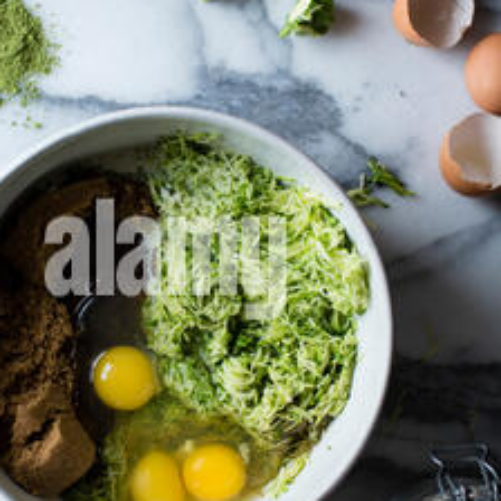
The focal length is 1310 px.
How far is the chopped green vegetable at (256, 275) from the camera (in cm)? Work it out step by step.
Opposite edges: (256, 162), (256, 443)
True span ~ 15.3 cm
Span in the image = 443 - 162 = 281 px
Depth = focal length * true span / span in the image = 1310 * 15.3 / 281 = 71.3 cm
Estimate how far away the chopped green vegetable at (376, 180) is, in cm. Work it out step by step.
Opposite edges: (366, 163), (413, 197)
True span ~ 3.3 cm
Span in the image = sqrt((413 - 366)**2 + (197 - 163)**2) = 58 px
Depth = focal length * true span / span in the image = 1310 * 3.3 / 58 = 74.5 cm
